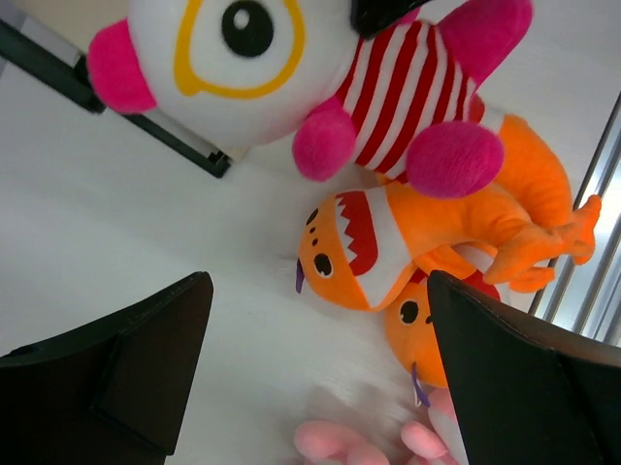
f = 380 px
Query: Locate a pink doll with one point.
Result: (x=339, y=444)
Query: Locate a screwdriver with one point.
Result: I don't see any screwdriver in this image.
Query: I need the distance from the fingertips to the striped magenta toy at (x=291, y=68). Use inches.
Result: approximately 3.5 in
